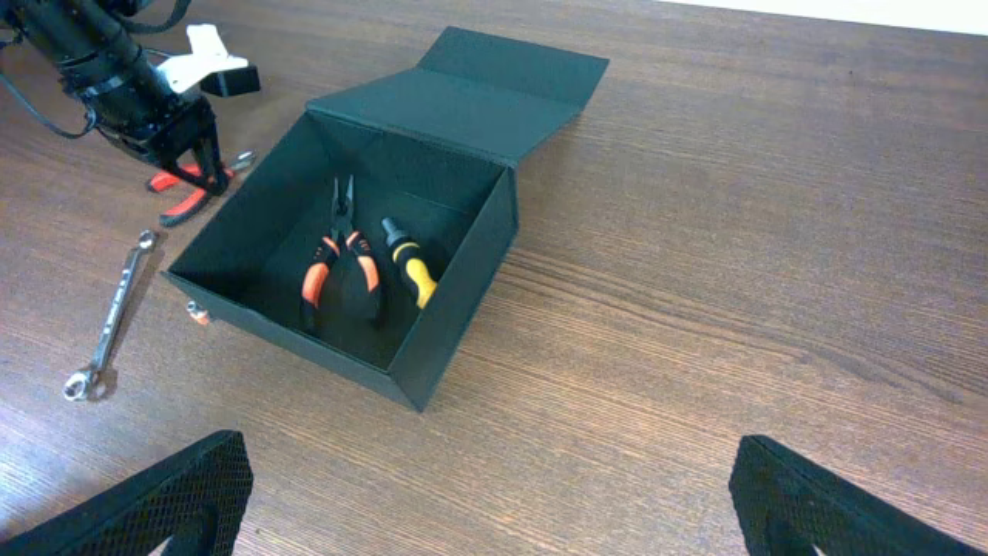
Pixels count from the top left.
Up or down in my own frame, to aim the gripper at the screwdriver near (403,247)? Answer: down
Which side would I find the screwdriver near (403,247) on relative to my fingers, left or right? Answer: left
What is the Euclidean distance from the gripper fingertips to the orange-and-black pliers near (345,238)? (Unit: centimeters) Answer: 38.3 centimeters
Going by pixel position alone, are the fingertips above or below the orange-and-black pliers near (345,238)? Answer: below
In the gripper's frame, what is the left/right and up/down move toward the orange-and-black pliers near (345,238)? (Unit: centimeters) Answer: left 13.2 centimeters and down 8.5 centimeters
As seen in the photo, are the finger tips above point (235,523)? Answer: yes
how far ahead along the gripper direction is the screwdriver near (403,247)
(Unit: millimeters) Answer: 315 millimeters
